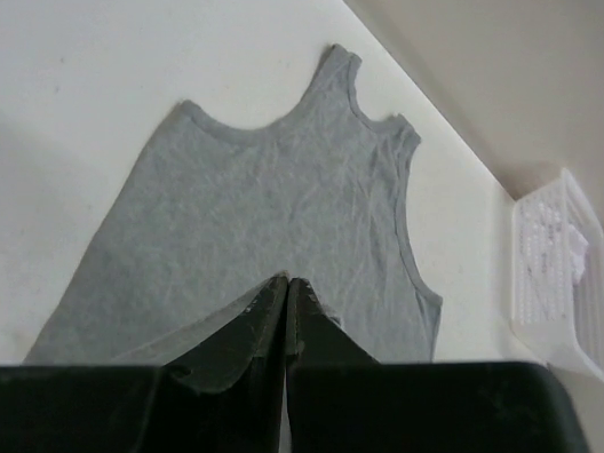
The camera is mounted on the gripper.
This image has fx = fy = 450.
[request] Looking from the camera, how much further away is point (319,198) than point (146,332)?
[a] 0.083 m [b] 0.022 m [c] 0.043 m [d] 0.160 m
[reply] d
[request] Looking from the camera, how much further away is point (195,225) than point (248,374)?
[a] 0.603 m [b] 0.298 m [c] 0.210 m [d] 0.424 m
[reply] b
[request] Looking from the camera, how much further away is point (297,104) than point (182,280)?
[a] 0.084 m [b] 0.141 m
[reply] b
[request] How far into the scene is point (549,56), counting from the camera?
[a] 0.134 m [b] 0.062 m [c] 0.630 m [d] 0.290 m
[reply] c
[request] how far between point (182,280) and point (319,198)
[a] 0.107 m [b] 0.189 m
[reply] b
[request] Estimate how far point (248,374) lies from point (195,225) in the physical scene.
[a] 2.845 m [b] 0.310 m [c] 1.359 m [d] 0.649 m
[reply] b
